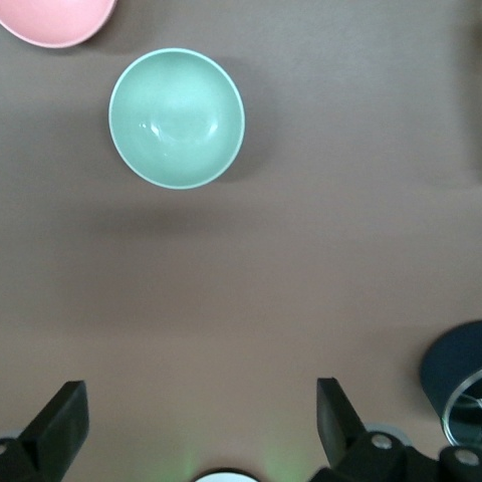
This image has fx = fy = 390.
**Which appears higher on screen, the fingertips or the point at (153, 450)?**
The fingertips.

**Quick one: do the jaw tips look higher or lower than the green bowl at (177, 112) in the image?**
Lower.

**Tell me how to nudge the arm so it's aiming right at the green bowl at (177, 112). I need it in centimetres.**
4.3 centimetres to the left and 17.0 centimetres up.

